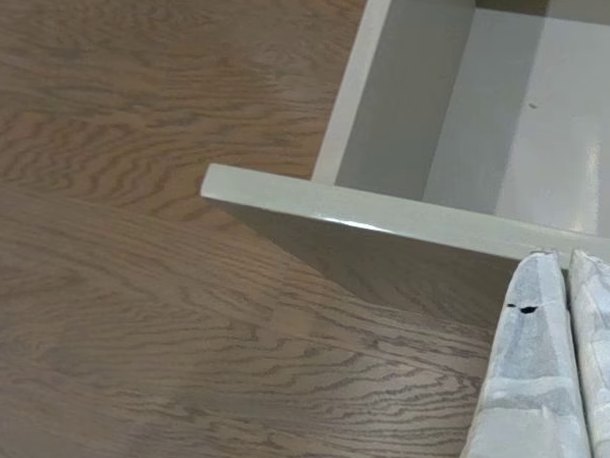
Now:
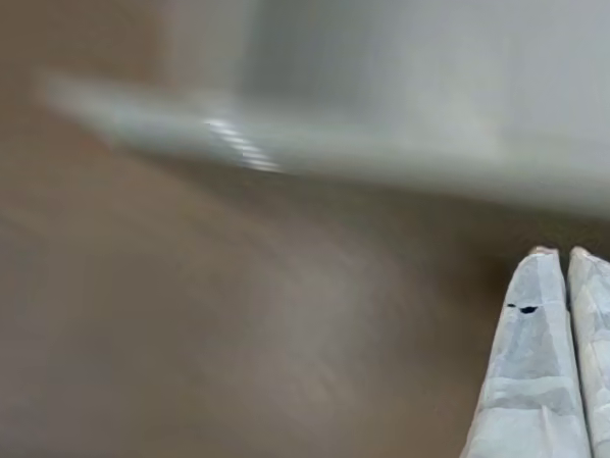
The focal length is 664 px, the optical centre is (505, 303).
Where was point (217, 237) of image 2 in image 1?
[322, 318]
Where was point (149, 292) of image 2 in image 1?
[251, 366]
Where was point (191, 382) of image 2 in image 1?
out of view
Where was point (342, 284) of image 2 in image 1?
[436, 376]
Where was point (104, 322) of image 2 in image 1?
[205, 392]
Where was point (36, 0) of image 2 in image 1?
[195, 93]
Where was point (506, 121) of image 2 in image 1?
out of view
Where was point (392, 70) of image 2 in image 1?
[511, 167]
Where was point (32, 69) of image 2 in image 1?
[181, 153]
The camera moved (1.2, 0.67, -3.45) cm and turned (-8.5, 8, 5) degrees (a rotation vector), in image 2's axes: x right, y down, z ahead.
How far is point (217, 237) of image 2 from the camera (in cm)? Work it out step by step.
Match in image 1: (322, 318)
Lens distortion: small
Without the rotation = (322, 318) rotated by (8.5, -8, -5) degrees = (214, 238)
Parallax in x = 214 − 217 = -3 px, too small to triangulate
Depth by eye ≈ 95.9 cm
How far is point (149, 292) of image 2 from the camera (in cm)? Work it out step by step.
Match in image 1: (251, 366)
Lens distortion: small
Without the rotation = (251, 366) rotated by (8.5, -8, -5) degrees = (142, 296)
Parallax in x = 142 − 149 = -7 px, too small to triangulate
Depth by eye ≈ 95.5 cm
